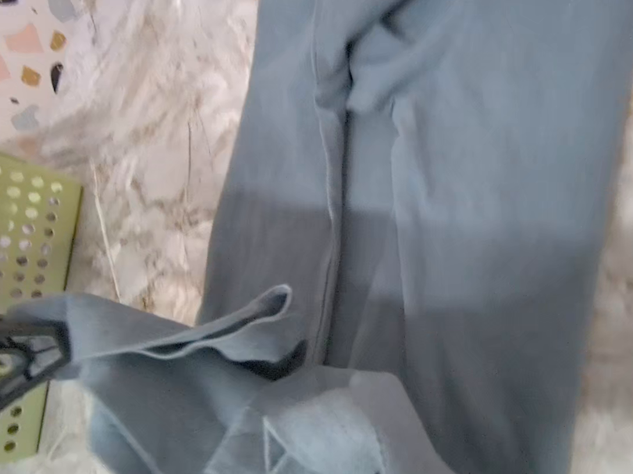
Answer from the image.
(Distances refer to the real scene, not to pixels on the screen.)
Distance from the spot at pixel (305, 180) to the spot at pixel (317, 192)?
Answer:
1.4 cm.
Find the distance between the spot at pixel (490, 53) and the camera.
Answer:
18.4 cm.
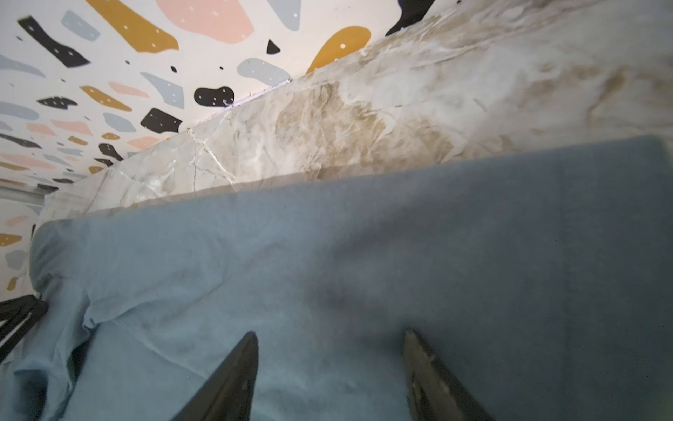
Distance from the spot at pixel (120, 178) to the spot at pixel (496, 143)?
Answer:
41.0 cm.
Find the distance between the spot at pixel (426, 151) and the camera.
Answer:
11.5 cm.
